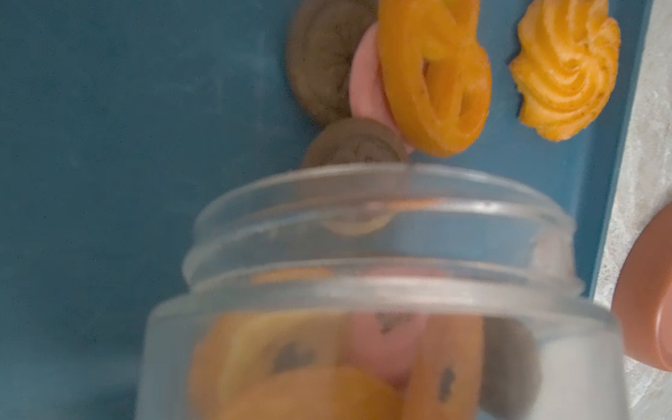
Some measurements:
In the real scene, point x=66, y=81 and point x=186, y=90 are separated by 2.1 cm, point to point.
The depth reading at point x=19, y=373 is 9.3 cm.
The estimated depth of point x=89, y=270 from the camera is 9.4 cm.
